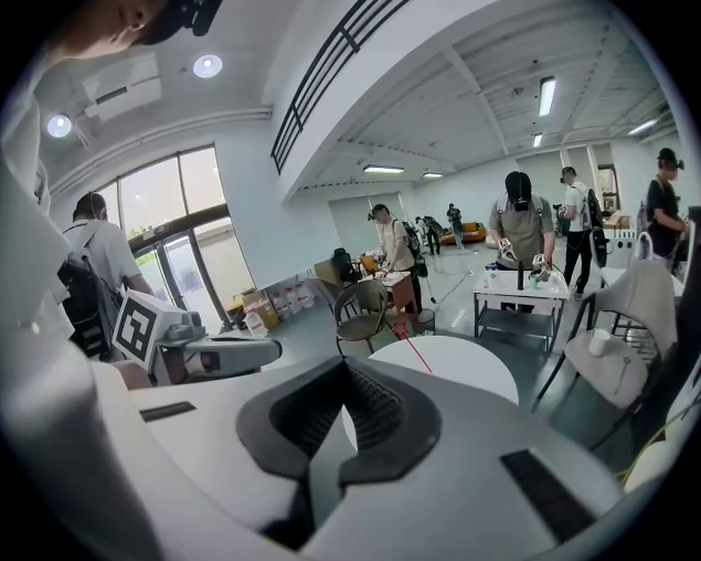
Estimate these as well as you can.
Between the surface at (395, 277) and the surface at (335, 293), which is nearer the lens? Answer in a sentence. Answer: The surface at (335, 293) sits closer.
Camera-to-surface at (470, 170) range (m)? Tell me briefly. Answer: 3.93 m from the camera.
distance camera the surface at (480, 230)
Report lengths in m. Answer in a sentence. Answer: Its depth is about 4.48 m.
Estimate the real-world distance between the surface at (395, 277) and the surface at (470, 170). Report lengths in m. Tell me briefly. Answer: ~4.96 m
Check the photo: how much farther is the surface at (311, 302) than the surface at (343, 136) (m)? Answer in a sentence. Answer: That's about 1.65 m.
